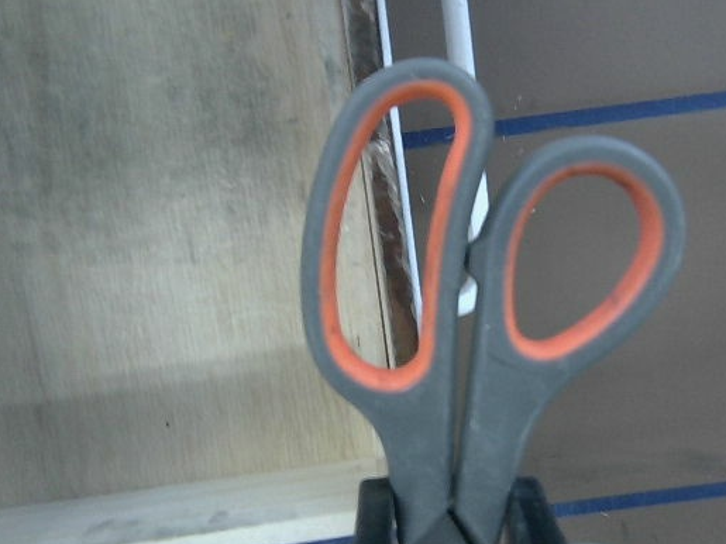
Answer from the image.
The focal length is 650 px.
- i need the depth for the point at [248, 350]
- 28.7 cm
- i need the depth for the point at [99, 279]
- 28.3 cm
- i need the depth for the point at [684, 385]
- 40.0 cm
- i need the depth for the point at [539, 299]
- 39.9 cm
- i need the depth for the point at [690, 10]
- 37.4 cm
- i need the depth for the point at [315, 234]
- 14.2 cm
